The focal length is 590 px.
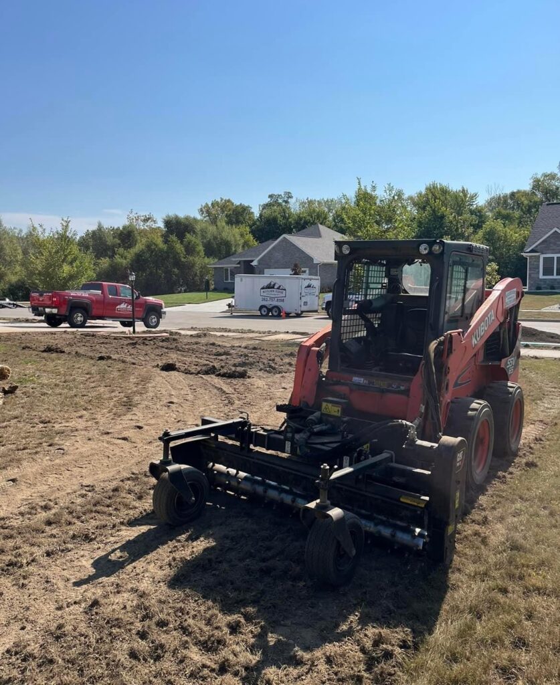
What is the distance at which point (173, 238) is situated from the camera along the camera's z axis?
64812 millimetres

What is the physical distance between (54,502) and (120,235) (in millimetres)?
75558

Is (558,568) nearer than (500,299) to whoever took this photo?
Yes

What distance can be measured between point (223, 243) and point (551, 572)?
227 feet

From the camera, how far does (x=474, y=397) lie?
7.05 m

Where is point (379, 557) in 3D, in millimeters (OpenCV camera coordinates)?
(796, 1718, 4676)

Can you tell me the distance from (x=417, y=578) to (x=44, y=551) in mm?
2951

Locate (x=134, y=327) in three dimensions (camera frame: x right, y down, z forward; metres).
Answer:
(-5.55, -0.57, 22.27)

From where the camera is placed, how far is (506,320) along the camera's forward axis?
24.6 ft

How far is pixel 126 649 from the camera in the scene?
3488 mm

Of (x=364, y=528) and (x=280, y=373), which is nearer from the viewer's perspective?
(x=364, y=528)

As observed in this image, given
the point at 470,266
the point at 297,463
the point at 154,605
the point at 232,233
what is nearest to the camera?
the point at 154,605

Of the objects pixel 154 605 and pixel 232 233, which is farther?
pixel 232 233

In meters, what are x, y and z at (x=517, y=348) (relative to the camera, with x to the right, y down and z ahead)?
(3.25, 0.08, 8.02)

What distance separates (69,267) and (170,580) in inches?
1551

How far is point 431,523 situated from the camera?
4.42 meters

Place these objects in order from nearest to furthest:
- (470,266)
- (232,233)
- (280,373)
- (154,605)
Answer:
1. (154,605)
2. (470,266)
3. (280,373)
4. (232,233)

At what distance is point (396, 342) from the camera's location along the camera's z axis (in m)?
6.52

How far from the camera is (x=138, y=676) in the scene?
3.27m

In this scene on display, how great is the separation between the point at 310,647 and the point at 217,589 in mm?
889

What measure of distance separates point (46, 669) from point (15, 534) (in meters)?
1.92

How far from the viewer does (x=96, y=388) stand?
35.5 feet

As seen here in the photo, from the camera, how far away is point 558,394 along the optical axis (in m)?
11.2
